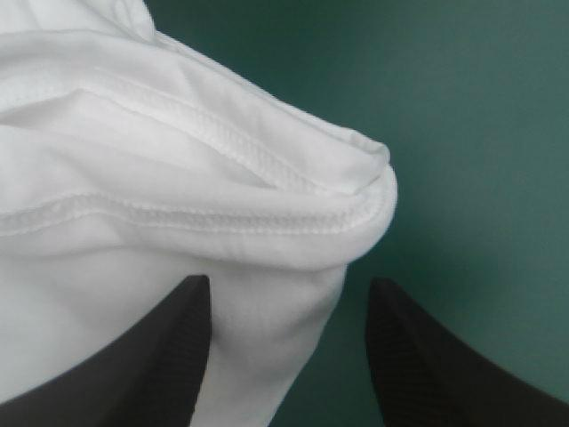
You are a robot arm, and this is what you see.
Input: How far is the T-shirt at column 159, row 178 away from the spot at column 115, row 57? Reply in plain English. Write unknown for anything that's not in the picture.
Output: approx 0.038 meters
Input: What's the spatial distance between the spot at column 377, row 92 and the spot at column 375, row 287? Reply in plain English.
Output: Straight line: 0.075 meters.
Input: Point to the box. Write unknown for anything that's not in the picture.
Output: unknown
Input: Can you tell how far the spot at column 192, row 343 is from the camera? Reply in plain English.
Output: Looks like 0.102 meters.
